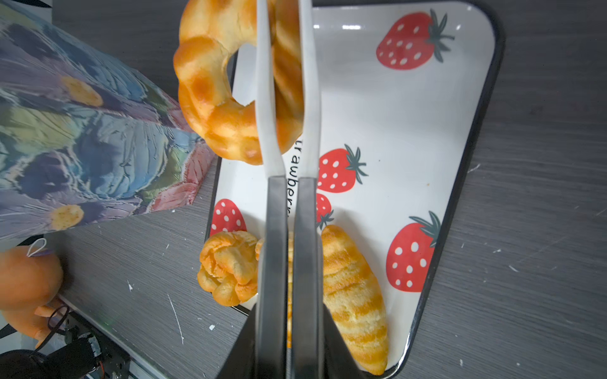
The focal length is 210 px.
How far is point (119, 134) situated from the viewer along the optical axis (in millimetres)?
188

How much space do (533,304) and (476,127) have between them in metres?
0.152

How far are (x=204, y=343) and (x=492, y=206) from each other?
0.401 meters

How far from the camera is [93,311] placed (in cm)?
44.0

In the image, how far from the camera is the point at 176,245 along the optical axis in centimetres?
34.1

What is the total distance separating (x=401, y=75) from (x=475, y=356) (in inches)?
10.32

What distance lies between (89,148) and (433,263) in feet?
1.030

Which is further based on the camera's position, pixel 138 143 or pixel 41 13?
pixel 41 13

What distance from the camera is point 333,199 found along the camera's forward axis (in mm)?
241

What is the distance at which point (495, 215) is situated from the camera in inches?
7.52

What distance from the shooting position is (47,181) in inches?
6.38

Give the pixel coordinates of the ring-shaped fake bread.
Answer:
(210,98)

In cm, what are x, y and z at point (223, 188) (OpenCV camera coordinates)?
(-9.0, -0.5, 29.1)

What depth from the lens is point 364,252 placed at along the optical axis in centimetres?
23.1

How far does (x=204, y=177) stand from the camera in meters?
0.306

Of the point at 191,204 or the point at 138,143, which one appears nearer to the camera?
the point at 138,143

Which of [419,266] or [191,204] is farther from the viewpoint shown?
[191,204]

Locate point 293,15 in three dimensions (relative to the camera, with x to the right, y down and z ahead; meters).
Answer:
(0.002, -0.073, 0.094)
